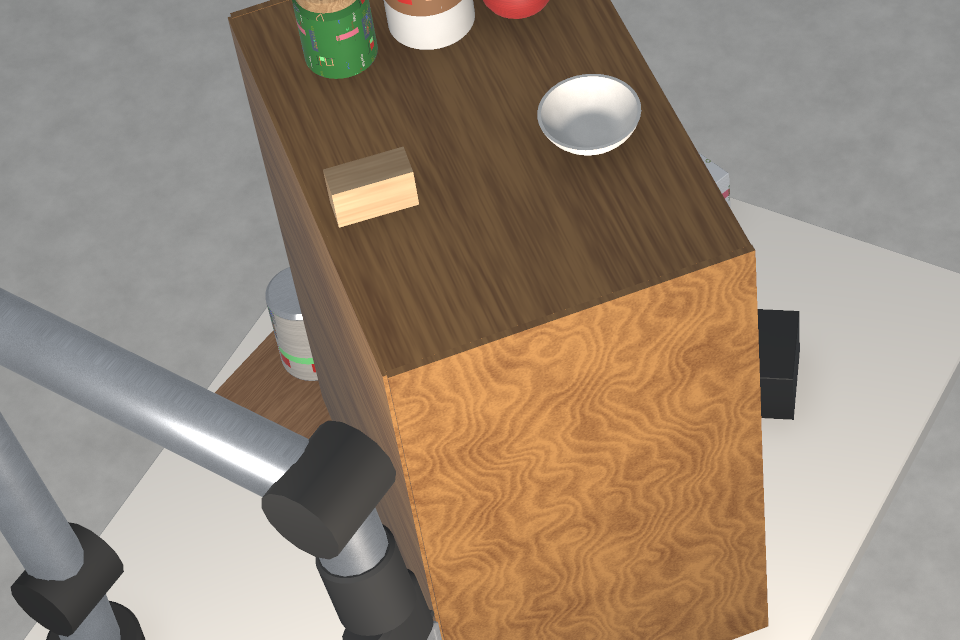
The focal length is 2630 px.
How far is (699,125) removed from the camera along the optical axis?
153.66 inches

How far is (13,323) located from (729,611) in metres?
0.759

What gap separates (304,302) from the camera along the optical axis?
253.8 cm

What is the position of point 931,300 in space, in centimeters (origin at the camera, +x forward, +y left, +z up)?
(273.0, -46.9, 2.0)

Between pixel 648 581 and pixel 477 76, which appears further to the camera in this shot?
pixel 648 581

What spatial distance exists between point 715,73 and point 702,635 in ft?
5.387

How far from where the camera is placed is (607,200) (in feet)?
6.960

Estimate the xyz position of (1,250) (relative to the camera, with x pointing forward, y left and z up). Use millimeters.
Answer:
(3892, 709, 103)

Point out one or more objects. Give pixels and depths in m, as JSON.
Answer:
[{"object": "bowl", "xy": [589, 113], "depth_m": 2.178}]

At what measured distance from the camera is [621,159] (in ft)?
7.046

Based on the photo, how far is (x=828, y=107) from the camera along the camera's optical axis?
3899mm

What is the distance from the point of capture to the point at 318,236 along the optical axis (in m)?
2.159

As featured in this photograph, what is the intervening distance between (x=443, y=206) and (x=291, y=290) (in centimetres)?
57.5

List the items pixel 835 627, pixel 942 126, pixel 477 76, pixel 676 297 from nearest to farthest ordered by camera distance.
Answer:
pixel 676 297 < pixel 477 76 < pixel 835 627 < pixel 942 126

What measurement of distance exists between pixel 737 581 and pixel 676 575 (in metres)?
0.075

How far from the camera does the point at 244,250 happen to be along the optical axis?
3.842m

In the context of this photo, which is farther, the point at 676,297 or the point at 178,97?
the point at 178,97

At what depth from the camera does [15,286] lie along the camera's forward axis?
151.36 inches
